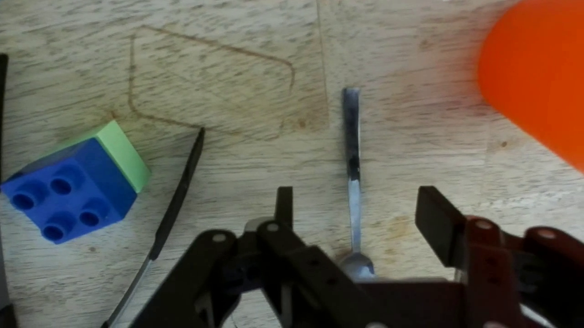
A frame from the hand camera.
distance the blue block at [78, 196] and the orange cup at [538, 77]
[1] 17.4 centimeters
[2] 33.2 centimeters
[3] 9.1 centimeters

1

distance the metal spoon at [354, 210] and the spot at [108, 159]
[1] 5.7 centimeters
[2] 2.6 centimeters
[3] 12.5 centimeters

3

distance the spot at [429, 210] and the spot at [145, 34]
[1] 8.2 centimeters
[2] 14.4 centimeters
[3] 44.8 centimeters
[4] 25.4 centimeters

2

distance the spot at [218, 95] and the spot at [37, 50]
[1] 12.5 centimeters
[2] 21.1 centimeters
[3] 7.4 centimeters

3

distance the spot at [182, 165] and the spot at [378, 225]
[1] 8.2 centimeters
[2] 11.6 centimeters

2

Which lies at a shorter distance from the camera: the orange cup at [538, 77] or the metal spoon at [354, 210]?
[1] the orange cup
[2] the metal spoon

1

